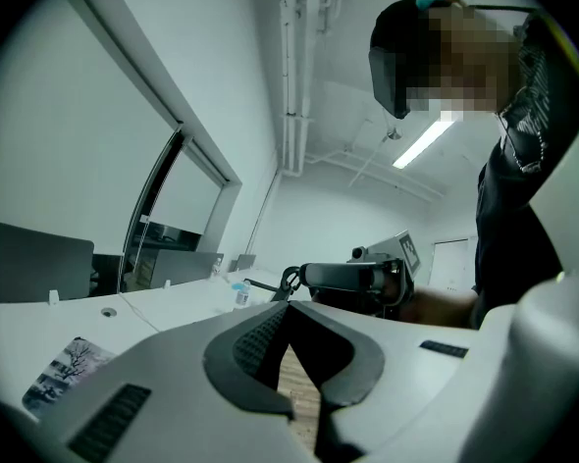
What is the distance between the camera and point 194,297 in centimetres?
71.0

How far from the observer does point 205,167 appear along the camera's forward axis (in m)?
0.973

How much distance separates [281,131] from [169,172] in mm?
1491

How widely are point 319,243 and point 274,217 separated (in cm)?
86.3

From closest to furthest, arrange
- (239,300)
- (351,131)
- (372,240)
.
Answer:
(239,300) → (351,131) → (372,240)

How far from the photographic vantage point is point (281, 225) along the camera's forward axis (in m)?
2.429

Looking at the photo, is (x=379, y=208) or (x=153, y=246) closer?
(x=153, y=246)

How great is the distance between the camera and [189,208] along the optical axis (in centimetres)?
96.1

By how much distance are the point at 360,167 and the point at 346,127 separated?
825mm

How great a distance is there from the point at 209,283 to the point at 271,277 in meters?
1.119

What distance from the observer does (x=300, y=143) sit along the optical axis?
5.734 ft

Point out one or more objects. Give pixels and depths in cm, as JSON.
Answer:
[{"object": "white tabletop", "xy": [159, 304], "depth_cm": 48.9}]

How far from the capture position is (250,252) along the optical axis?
218.6 centimetres

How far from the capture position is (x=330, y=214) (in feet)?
8.142

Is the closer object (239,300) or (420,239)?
(239,300)

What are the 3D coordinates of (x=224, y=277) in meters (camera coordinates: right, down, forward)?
(-0.599, 0.425, 1.267)

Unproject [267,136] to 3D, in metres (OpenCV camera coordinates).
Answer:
(-0.246, -1.098, 1.530)

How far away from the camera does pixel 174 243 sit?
0.973 metres
